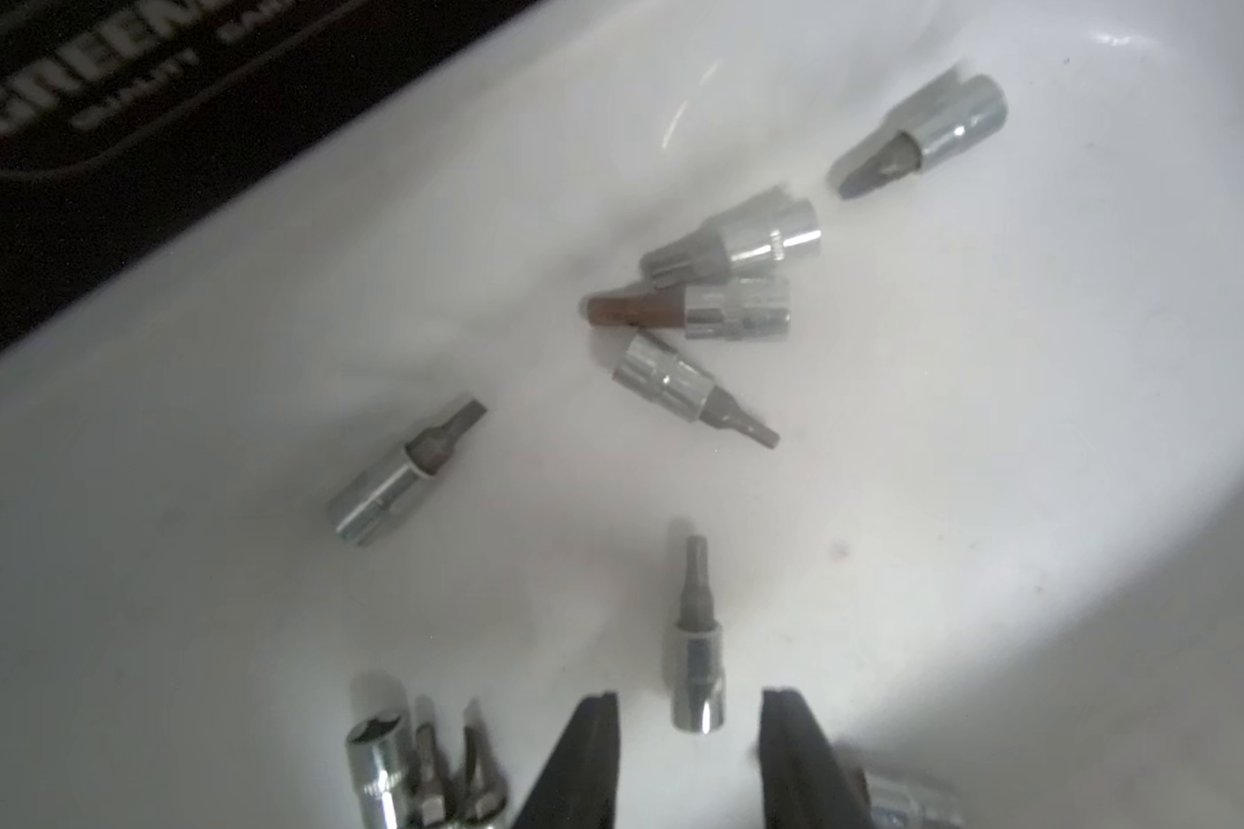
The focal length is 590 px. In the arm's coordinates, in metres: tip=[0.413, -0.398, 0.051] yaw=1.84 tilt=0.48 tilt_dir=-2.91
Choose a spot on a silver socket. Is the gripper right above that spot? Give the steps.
Silver socket: pixel (739, 310)
Spot straight below the gripper: (693, 637)
Gap right in the picture ~ 0.010 m
Gap up in the picture ~ 0.064 m
Picture right, in the arm's axes = (cos(yaw), sin(yaw)) = (cos(1.84), sin(1.84)) = (-0.266, 0.964)
Picture up, in the arm's axes = (-sin(yaw), cos(yaw)) = (-0.964, -0.266)
Move = gap right * picture right + gap up * picture up = 0.010 * (-0.266, 0.964) + 0.064 * (-0.964, -0.266) = (-0.064, -0.007) m
Target = tip + move = (0.413, -0.398) + (-0.064, -0.007) = (0.349, -0.405) m
Distance to move = sqrt((-0.064)**2 + (-0.007)**2) = 0.064 m
Lined up (within 0.02 m)? 0.064 >= 0.02, so no
